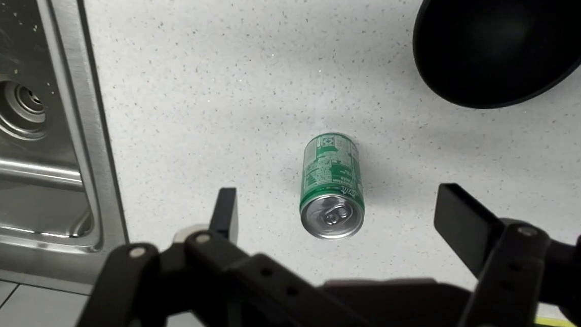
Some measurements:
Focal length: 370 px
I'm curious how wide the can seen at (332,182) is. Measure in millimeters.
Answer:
54
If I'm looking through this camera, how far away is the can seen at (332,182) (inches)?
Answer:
13
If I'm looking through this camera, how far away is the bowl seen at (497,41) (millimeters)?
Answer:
305
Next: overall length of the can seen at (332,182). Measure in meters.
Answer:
0.11
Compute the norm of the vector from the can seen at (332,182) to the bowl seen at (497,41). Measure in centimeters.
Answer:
18
